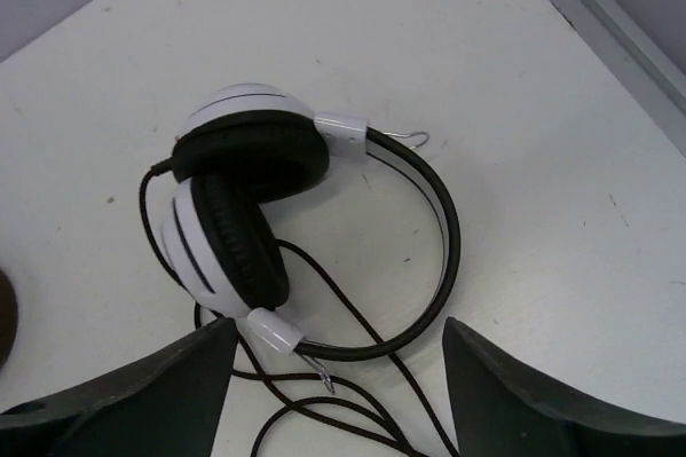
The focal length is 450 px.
Is the headphones at pixel [254, 148] on the gripper's line, within 30 mm? (yes/no) Answer: no
In the approach direction, what's the distance between the fingertips and the headphones at pixel [254, 148], in mm? Answer: 146
Exercise: find the lateral displacement from the fingertips to the white ear cup at pixel [188, 251]. Answer in mm. Answer: 91 left
How far forward is the white ear cup at pixel [188, 251], measured from the fingertips along where the gripper points, in mm? Answer: 93
